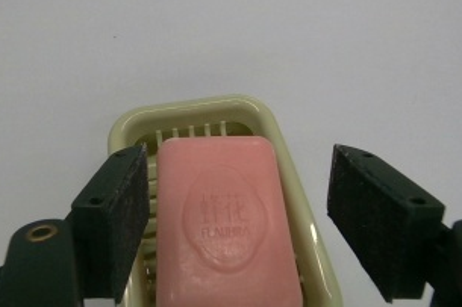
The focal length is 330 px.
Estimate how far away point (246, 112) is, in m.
0.173
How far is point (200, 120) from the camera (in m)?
0.174
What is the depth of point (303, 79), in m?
0.223
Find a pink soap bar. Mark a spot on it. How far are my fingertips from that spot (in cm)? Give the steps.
Where the fingertips would meet: pixel (234, 168), depth ≈ 11.2 cm
Pink soap bar: pixel (227, 274), depth ≈ 10.7 cm
Forward = object depth − fingertip depth = 10.7 − 11.2 = -0.5 cm
Right of the fingertips ≈ -0.3 cm
Down from the fingertips ≈ 3.4 cm
Straight-line distance = √(forward² + right² + down²) = √((-0.5)² + (-0.3)² + 3.4²) = 3.4 cm
